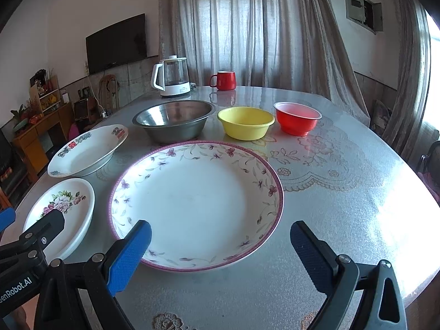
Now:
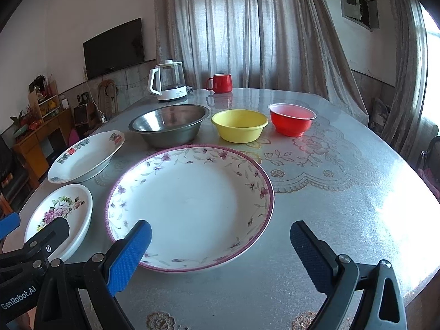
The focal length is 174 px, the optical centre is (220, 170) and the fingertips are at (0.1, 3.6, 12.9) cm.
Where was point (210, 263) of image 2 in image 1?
[220, 262]
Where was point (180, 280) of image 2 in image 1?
[187, 280]
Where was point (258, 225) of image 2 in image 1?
[268, 223]
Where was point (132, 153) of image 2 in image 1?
[135, 148]
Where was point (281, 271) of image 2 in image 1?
[290, 270]
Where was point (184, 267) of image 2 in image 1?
[193, 266]
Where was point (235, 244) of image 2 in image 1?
[245, 242]
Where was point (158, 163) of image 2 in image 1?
[163, 158]
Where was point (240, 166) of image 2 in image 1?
[248, 163]
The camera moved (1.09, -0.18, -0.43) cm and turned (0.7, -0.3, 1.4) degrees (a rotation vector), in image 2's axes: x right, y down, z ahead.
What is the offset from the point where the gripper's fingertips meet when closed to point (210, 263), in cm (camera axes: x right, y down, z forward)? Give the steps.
Match in image 1: (220, 262)
Lens distortion: too large to triangulate
Depth ≈ 12.6 cm
Right of the camera ≈ -0.8 cm
Down from the camera ≈ 7.5 cm
From the fingertips = (right, down, depth) - fingertips = (-0.8, 7.5, 12.6) - (0.1, 3.6, 12.9) = (-0.9, 3.9, -0.3) cm
Is that point where the fingertips would close? no
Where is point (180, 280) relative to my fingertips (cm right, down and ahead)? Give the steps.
Match in image 1: (187, 280)
Lens distortion: too large to triangulate
Depth ≈ 13.1 cm
Right of the camera ≈ -3.6 cm
Down from the camera ≈ 10.0 cm
From the fingertips = (right, down, depth) - fingertips = (-3.6, 10.0, 13.1) - (0.1, 3.6, 12.9) = (-3.7, 6.4, 0.2) cm
Is that point where the fingertips would close? no
